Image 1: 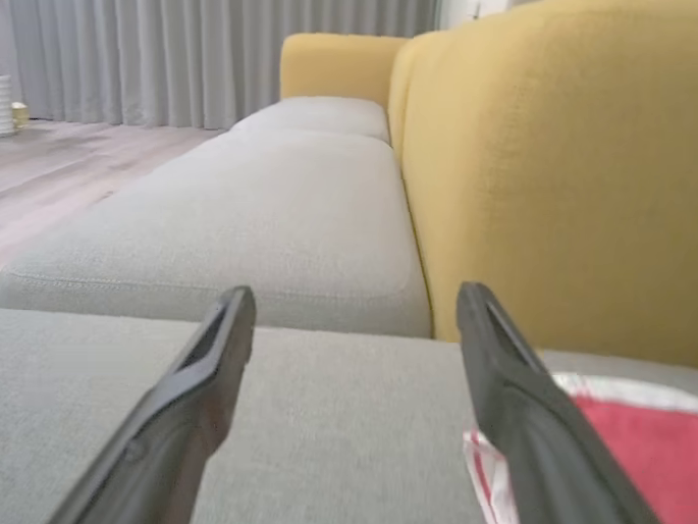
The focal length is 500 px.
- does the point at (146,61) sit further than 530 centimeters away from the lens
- nope
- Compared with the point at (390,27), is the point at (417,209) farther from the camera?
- nope
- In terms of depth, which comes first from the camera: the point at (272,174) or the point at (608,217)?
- the point at (608,217)
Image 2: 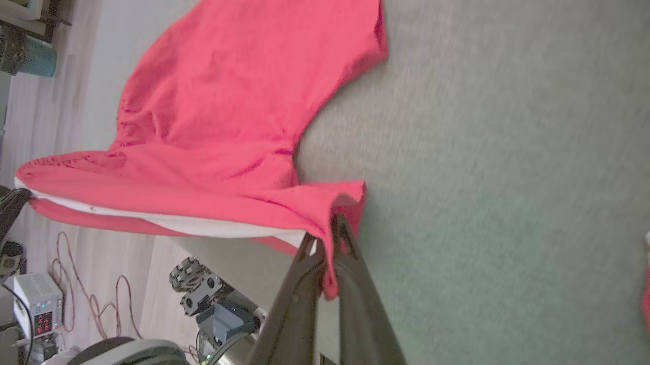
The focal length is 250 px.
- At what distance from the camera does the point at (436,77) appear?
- 16.2 centimeters
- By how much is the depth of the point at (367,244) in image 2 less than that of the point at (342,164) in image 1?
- 92.2 centimeters
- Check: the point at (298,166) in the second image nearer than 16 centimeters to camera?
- nope
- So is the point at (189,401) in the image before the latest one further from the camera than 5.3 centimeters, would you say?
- yep
